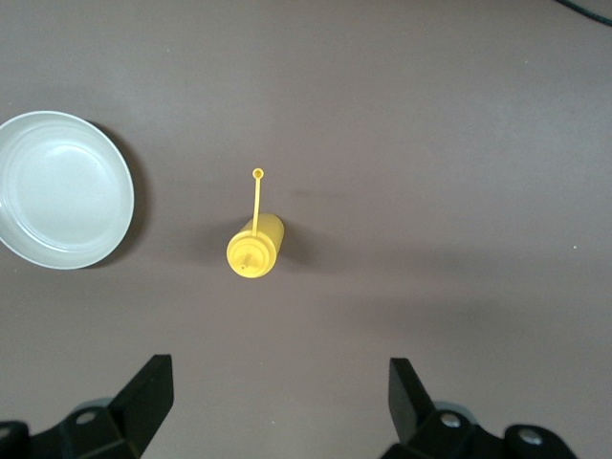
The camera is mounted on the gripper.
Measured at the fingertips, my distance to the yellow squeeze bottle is 18.8 cm.
